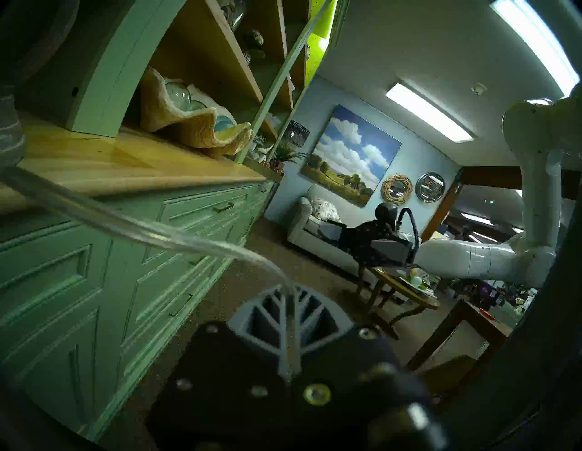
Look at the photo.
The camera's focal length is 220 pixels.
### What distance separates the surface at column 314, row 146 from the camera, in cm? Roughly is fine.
About 344 centimetres from the camera.

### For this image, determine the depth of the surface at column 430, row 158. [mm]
Close to 3563 millimetres.

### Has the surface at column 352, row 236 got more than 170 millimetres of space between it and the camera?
yes

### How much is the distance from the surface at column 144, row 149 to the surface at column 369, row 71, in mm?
Straight line: 3139 millimetres.

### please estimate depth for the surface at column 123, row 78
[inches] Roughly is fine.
It's roughly 11 inches from the lens.

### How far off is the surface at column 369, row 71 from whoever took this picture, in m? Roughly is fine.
It's 2.57 metres away.

